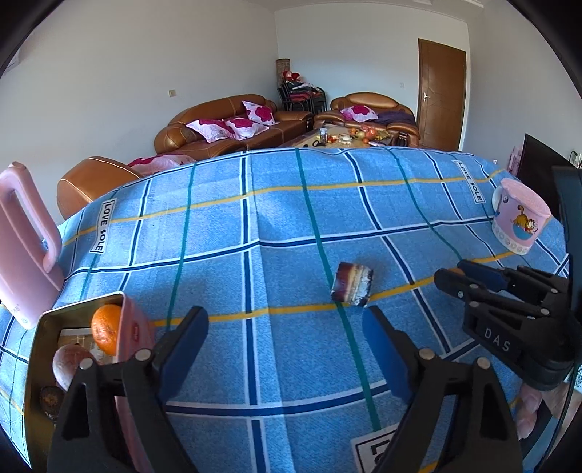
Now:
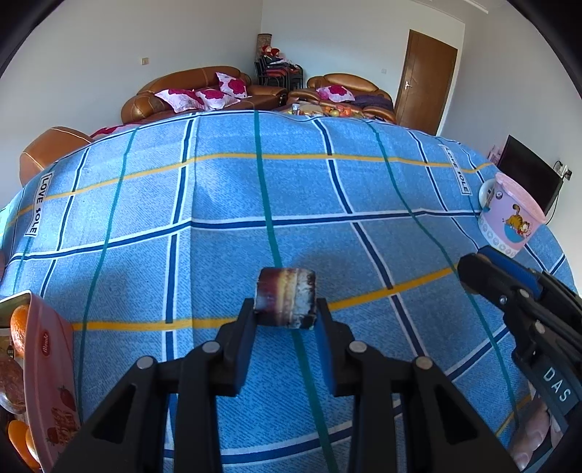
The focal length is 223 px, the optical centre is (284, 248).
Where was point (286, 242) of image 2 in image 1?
[332, 254]
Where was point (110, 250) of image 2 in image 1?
[186, 264]
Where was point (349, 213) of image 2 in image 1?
[379, 229]
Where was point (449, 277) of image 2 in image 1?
hidden
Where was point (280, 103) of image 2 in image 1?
[307, 128]
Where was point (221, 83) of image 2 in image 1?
[248, 111]
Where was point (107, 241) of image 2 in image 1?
[183, 257]
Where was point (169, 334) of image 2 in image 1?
[249, 320]
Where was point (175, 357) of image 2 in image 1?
[254, 336]
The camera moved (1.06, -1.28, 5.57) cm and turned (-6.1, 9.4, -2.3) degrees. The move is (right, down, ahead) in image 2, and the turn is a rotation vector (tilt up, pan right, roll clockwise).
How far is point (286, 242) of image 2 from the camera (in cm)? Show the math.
Match in image 1: (332, 254)
Lens distortion: small
Corrected for the turn = (332, 254) rotated by (6.1, -9.4, 2.3) degrees = (295, 231)
Parallax in y = 231 - 242 = -11 px
Pixels from centre = 231 - 248 = -17 px
Depth = (focal length * move down - pixels from centre * move ahead) / parallax = (223 * (-1.28) - (-17) * 5.57) / (-11) = (-285.44 - (-94.69)) / (-11) = -190.75 / (-11) = 17.3 cm
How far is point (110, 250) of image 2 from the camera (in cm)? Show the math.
Match in image 1: (186, 264)
Lens distortion: too large to triangulate
Depth: about 15.0 cm
